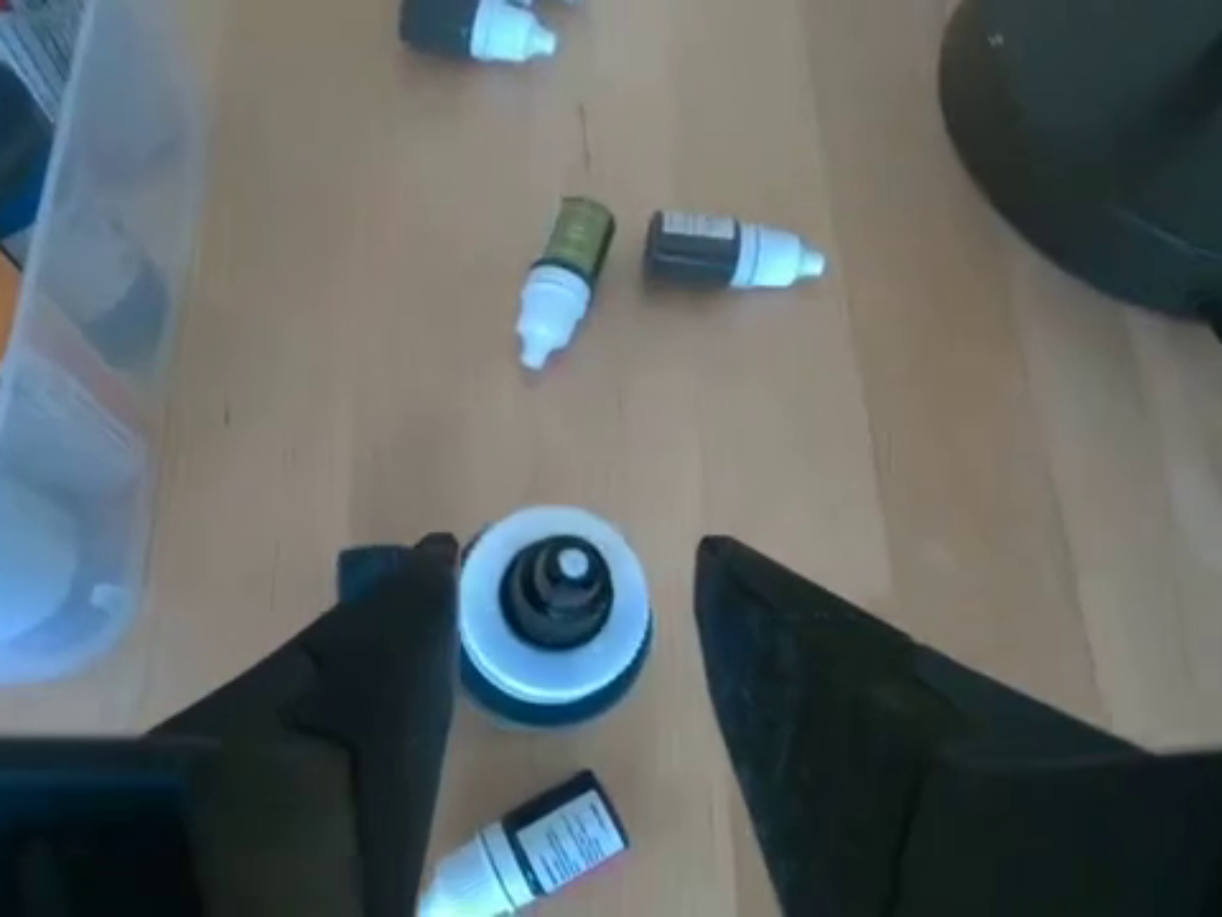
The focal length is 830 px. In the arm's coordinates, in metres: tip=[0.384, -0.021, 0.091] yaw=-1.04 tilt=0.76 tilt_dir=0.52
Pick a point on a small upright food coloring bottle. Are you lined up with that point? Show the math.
Small upright food coloring bottle: pixel (553, 612)
Going straight down, the gripper lands at: (577, 601)
Offset right in the picture ≈ -0.003 m
Offset up in the picture ≈ -0.001 m
Picture right, in the arm's axes = (cos(yaw), sin(yaw)) = (cos(-1.04), sin(-1.04)) = (0.506, -0.862)
Picture up, in the arm's axes = (-sin(yaw), cos(yaw)) = (0.862, 0.506)
Move = offset right × picture right + offset up × picture up = -0.003 × (0.506, -0.862) + (-0.001) × (0.862, 0.506) = (-0.002, 0.002) m
Target = tip + move = (0.384, -0.021) + (-0.002, 0.002) = (0.382, -0.019) m
Distance to move = √((-0.002)² + 0.002²) = 0.003 m
Lined up (within 0.02 m)? 0.003 < 0.02, so yes
